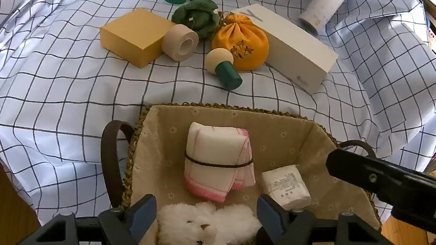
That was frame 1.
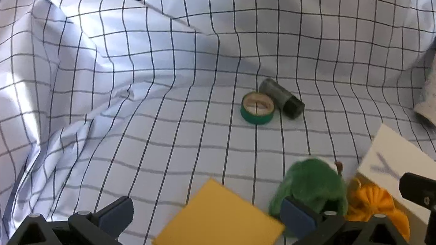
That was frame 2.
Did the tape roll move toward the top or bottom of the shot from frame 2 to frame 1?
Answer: Top.
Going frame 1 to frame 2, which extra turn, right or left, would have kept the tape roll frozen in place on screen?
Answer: Right.
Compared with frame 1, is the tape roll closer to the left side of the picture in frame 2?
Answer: No.
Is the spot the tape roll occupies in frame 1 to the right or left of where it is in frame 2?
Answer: Left.
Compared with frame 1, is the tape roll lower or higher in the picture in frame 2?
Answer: Lower.
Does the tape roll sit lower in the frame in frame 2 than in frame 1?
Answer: Yes.
